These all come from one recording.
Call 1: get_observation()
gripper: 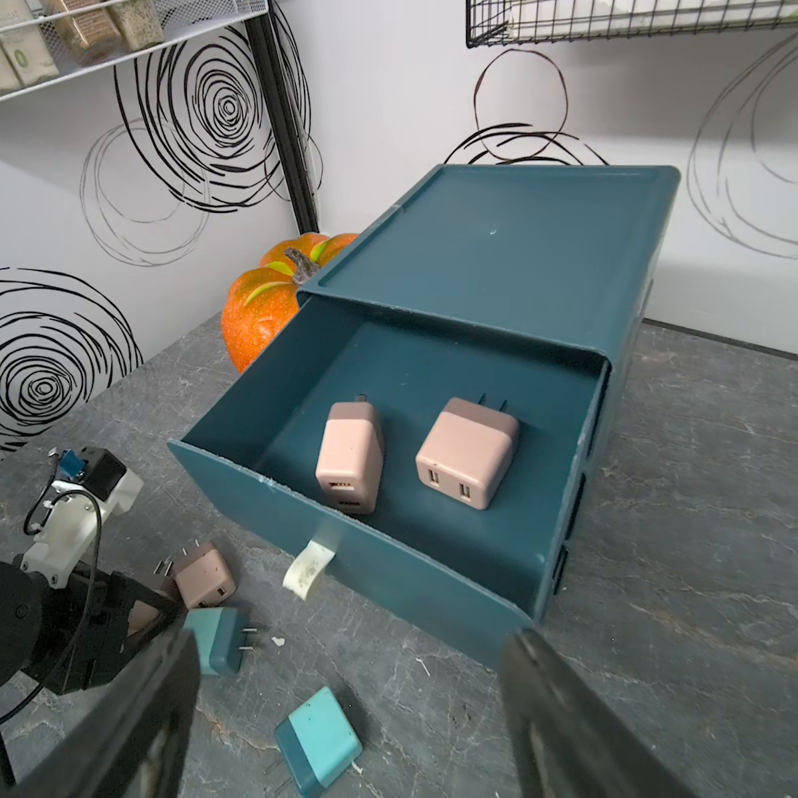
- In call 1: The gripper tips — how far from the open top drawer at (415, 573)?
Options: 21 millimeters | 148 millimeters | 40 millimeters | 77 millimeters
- 77 millimeters
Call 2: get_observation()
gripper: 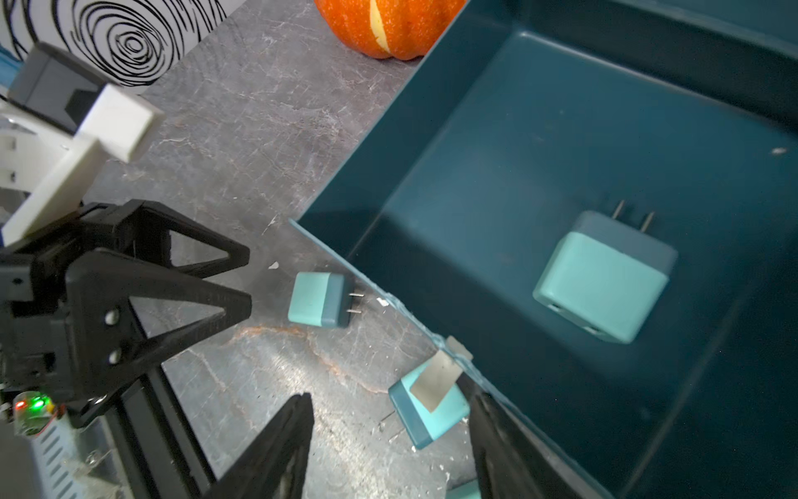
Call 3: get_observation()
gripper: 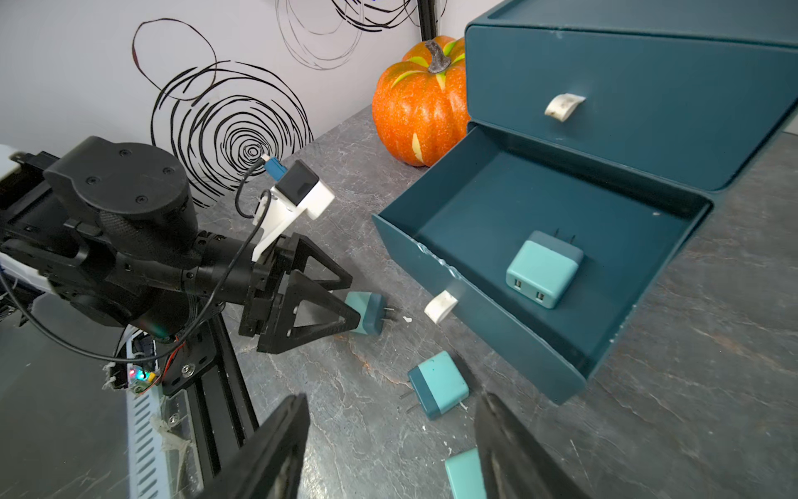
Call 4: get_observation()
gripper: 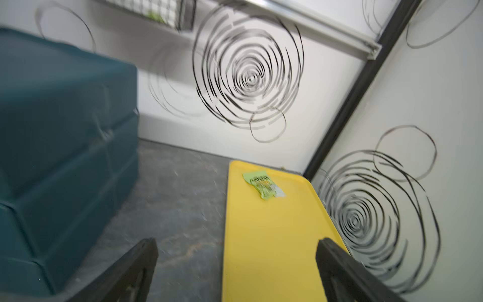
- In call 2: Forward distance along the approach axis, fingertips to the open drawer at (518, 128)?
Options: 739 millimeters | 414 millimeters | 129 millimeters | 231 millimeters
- 129 millimeters
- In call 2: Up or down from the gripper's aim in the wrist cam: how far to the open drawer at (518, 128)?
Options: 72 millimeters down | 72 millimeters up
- 72 millimeters up
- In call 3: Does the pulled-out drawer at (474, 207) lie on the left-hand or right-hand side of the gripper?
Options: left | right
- right
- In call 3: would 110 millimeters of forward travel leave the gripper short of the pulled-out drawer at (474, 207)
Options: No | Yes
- Yes
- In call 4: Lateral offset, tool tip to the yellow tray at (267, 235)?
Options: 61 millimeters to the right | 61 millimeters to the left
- 61 millimeters to the right
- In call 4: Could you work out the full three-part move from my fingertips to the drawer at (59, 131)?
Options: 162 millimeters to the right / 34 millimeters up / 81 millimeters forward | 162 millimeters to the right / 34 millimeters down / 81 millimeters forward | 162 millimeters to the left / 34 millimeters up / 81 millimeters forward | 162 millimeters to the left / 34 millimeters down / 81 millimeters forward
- 162 millimeters to the left / 34 millimeters up / 81 millimeters forward
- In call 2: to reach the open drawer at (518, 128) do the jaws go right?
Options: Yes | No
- Yes
